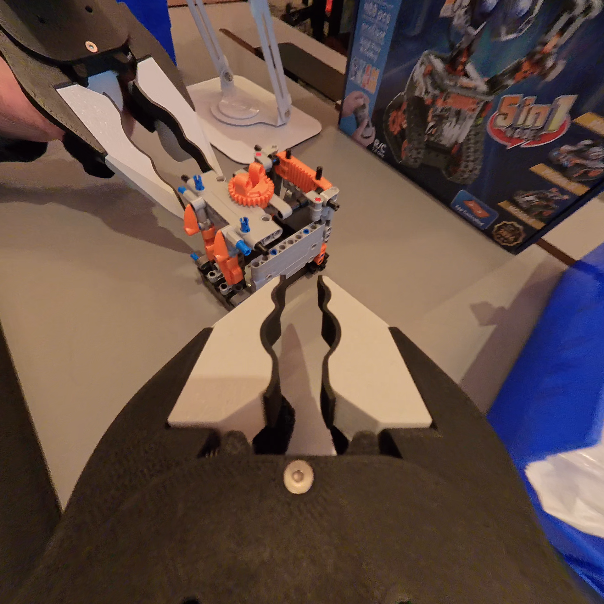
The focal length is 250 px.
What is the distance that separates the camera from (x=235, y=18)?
2.014 feet

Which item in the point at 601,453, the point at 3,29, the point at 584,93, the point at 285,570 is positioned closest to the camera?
the point at 285,570

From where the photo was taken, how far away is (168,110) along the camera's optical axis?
0.197 metres

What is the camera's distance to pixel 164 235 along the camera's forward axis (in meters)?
0.269

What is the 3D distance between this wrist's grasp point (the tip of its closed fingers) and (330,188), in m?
0.075

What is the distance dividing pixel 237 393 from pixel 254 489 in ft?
0.085

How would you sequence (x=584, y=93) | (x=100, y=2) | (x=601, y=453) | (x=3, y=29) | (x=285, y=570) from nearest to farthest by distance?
(x=285, y=570)
(x=601, y=453)
(x=3, y=29)
(x=100, y=2)
(x=584, y=93)

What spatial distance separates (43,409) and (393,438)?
244 millimetres

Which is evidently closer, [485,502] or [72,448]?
[485,502]

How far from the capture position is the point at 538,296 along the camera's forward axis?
0.898ft

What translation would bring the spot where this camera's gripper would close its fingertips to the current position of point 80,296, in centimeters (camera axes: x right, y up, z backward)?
(-19.9, -1.0, -7.4)

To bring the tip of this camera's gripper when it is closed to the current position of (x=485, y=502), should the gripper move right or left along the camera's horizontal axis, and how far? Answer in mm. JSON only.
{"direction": "right", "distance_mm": 35}

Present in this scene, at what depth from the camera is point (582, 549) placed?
0.131 metres

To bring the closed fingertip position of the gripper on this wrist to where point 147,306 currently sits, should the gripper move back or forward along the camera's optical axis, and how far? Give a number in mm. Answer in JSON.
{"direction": "forward", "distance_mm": 75}

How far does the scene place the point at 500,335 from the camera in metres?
0.246

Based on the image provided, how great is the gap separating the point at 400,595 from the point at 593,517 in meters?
0.153

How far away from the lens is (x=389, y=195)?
33.7 cm

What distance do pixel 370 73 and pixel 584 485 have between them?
0.430 metres

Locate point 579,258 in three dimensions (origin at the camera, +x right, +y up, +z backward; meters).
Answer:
(0.338, 0.054, -0.309)

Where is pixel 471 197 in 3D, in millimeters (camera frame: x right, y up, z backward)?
(202, 125, -302)

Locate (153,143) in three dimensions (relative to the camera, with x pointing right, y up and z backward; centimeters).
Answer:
(-20.3, 21.6, -34.5)

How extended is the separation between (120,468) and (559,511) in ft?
0.605

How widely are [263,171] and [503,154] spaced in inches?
9.99

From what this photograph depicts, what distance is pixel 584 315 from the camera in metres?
0.184

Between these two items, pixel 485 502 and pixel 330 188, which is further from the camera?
pixel 330 188

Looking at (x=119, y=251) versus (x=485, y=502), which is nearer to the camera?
(x=485, y=502)

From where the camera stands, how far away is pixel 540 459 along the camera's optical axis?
125 millimetres
